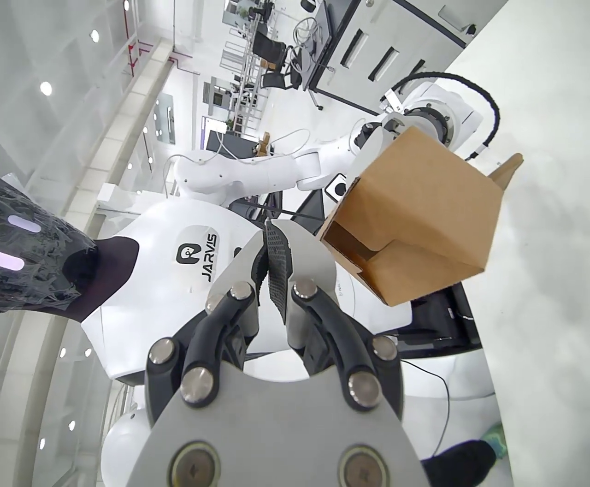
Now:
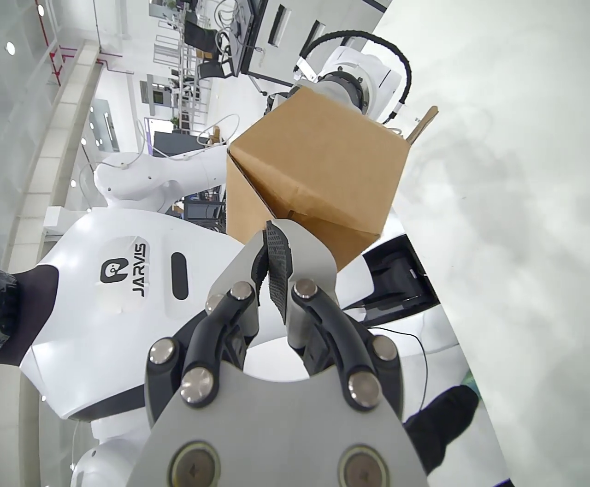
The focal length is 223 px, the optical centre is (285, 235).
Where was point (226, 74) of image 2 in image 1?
[286, 85]
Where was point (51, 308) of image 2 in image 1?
[128, 277]
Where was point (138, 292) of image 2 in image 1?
[206, 277]
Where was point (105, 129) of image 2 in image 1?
[166, 122]
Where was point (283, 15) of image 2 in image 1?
[360, 39]
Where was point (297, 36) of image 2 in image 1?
[369, 59]
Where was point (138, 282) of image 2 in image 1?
[207, 268]
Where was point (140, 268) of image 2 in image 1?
[210, 256]
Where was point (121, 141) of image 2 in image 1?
[178, 135]
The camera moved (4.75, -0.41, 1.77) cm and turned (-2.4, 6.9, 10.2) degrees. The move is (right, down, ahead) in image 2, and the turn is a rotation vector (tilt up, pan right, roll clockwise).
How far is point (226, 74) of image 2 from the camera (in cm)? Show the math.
In image 1: (286, 85)
Lens distortion: too large to triangulate
Estimated depth ~ 243.6 cm
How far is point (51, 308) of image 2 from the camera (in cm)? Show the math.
In image 1: (128, 277)
Lens distortion: too large to triangulate
Estimated depth ~ 26.1 cm
